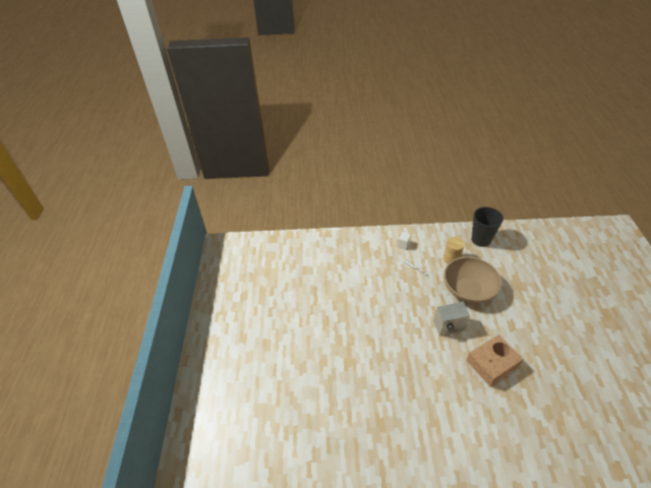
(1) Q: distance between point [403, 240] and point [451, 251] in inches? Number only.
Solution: 4.9
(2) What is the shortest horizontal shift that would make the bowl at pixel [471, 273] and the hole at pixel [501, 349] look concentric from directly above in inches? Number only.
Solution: 7.4
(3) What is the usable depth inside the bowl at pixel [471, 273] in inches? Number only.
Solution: 1.6
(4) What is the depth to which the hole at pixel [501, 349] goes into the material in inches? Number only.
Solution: 1.3
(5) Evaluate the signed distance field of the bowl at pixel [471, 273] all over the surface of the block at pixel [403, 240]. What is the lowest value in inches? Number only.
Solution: 4.8
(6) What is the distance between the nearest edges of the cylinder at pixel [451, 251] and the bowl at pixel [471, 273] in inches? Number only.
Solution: 0.4
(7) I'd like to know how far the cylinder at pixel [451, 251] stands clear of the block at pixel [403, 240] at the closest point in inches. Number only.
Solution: 3.8
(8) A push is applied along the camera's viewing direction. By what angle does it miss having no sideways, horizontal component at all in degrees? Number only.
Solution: 43
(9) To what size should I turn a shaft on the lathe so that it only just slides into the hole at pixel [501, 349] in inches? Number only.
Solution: 1.4
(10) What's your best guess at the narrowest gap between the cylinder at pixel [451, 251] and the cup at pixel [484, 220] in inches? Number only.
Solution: 2.2
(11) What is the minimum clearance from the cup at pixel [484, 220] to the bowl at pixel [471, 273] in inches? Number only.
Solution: 3.0
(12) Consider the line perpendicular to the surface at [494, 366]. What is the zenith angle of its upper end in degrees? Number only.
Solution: 2
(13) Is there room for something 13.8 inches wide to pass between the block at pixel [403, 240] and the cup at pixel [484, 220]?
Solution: Nope
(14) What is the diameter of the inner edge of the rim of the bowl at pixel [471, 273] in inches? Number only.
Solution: 4.9
